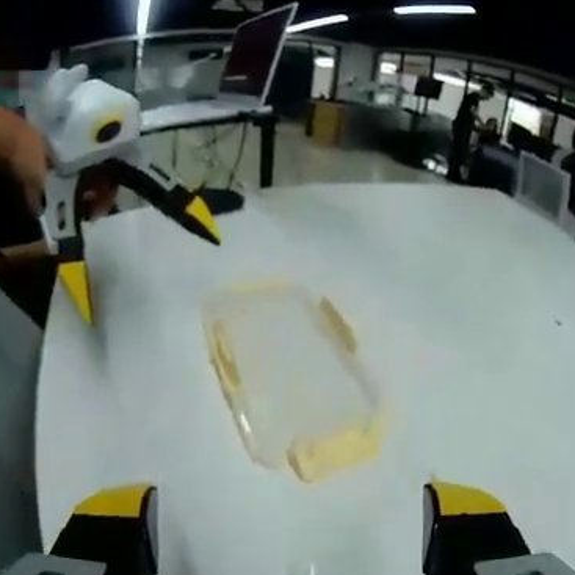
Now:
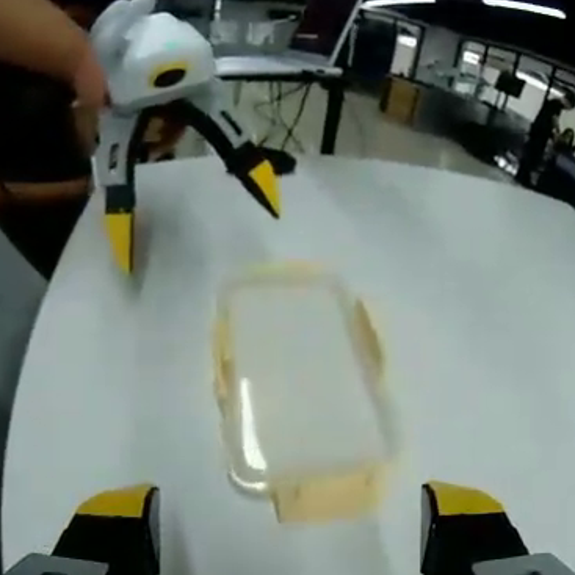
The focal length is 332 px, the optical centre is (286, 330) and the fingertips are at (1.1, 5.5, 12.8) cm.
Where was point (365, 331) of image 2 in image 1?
[336, 325]
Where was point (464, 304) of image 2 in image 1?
[415, 292]
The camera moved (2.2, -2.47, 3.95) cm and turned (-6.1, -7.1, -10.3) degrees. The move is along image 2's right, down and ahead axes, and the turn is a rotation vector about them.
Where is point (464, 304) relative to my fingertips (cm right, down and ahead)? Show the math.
Match in image 1: (415, 292)
Lens distortion: too large to triangulate
Estimated depth: about 29.1 cm
Right of the camera: about 17.4 cm
Down from the camera: about -2.5 cm
From the fingertips = (right, down, depth) - fingertips = (17.4, -2.5, 29.1) - (1.1, 5.5, 12.8) = (16.3, -8.0, 16.3) cm
Between the fingers? no
